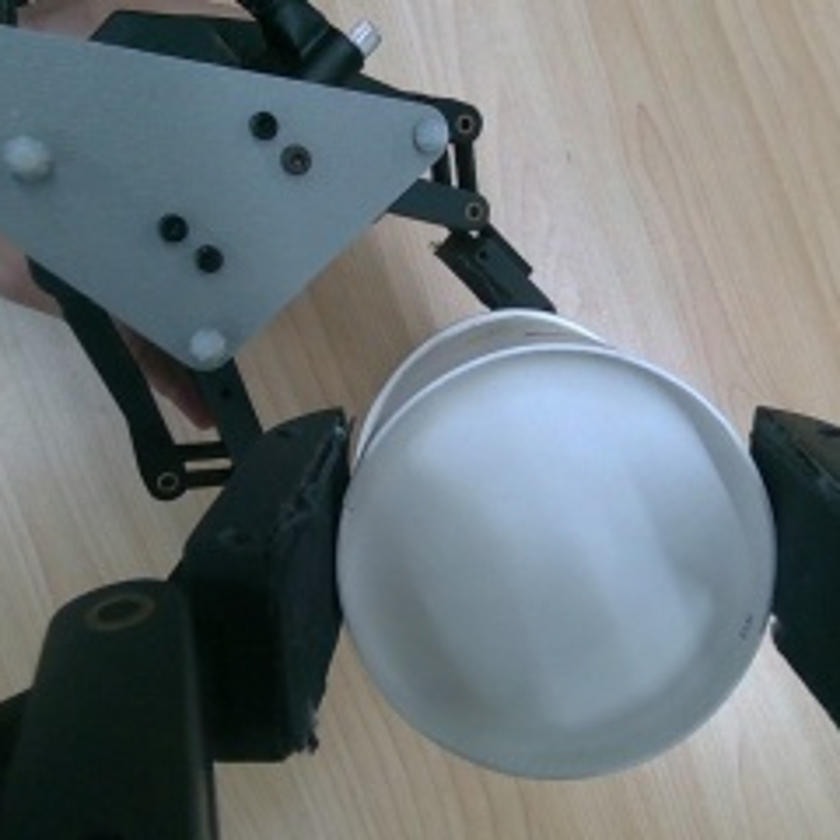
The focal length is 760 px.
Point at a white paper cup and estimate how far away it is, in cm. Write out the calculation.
Location: (558, 547)
Edge pixels: (556, 344), (556, 775)
Size in pixels = 775 - 344 = 431 px
Physical size ≈ 5.1 cm
Distance from the camera = focal length · physical size / size in pixels = 760 · 5.1 / 431 = 9.0 cm
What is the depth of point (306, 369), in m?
0.313
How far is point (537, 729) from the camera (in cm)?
9.0
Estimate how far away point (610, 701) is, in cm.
9.1
